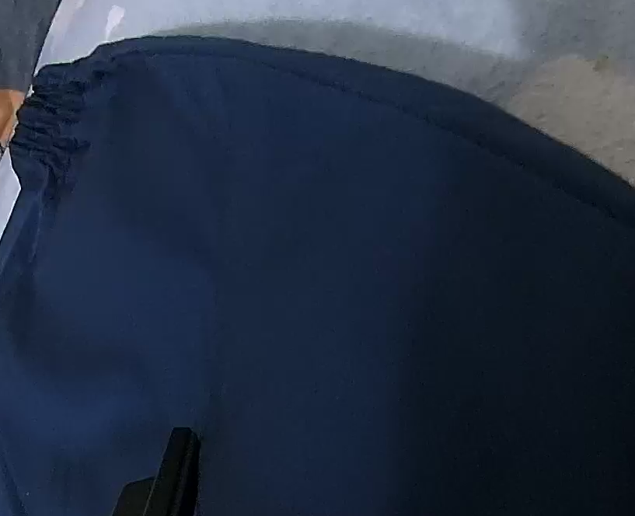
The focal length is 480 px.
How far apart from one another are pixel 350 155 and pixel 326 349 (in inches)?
1.74

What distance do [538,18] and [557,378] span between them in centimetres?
6.9

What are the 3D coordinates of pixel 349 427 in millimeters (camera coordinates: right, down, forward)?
(7, 35, 95)

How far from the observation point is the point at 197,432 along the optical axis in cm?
11.9

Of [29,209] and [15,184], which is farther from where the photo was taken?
[15,184]

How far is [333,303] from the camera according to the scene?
0.346 ft

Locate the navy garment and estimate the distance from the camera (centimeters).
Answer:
(430,368), 8.8 centimeters

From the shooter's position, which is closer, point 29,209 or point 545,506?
point 545,506

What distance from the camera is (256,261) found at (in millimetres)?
122

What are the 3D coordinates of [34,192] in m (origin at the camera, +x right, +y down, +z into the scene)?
(-0.148, -0.039, 0.221)

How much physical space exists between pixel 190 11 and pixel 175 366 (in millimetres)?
147

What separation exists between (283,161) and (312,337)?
46mm

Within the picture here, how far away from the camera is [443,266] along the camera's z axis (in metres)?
0.09

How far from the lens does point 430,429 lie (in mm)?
84

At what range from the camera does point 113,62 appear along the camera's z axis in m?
0.18

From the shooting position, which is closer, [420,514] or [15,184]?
[420,514]

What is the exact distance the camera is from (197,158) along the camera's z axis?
5.73 inches

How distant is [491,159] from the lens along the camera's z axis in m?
0.09
